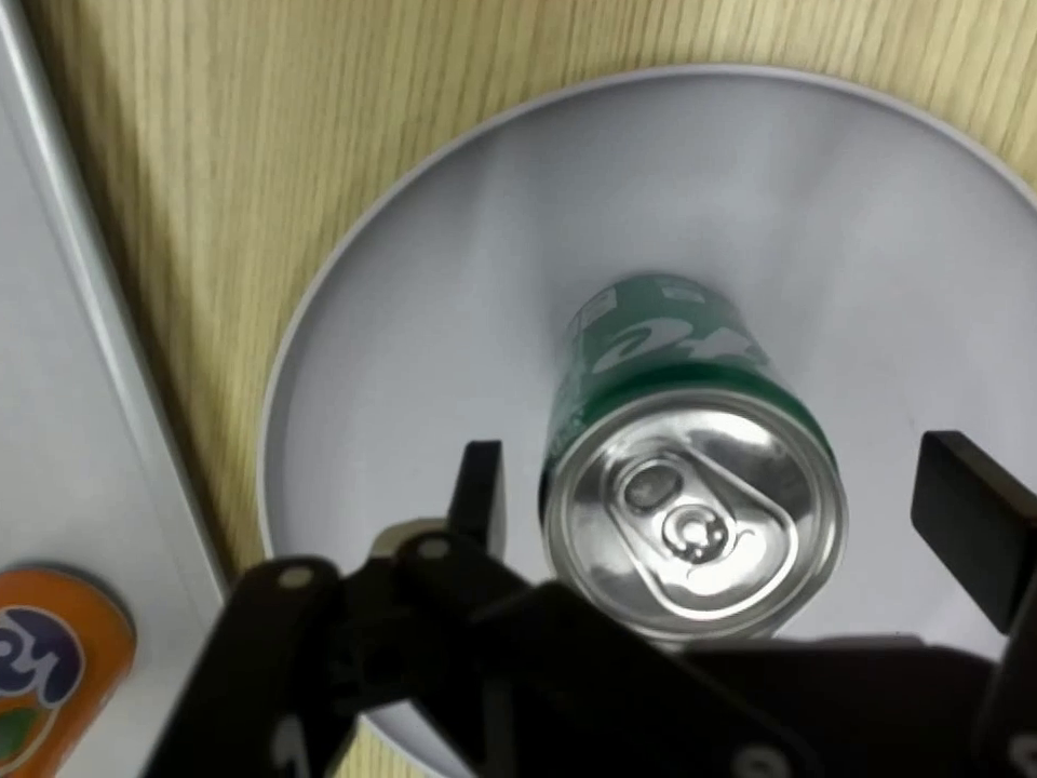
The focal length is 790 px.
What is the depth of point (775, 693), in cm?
8.6
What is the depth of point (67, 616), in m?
0.248
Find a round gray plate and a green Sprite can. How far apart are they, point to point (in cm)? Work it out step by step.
Round gray plate: pixel (759, 179), depth ~ 22.2 cm
Green Sprite can: pixel (692, 490), depth ~ 14.0 cm
Gap across the image ~ 8.2 cm
Depth gap = 22.2 - 14.0 = 8.2 cm
Distance = sqrt(gap across the image**2 + depth gap**2) = sqrt(8.2**2 + 8.2**2) = 11.6 cm
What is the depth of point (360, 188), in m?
0.225
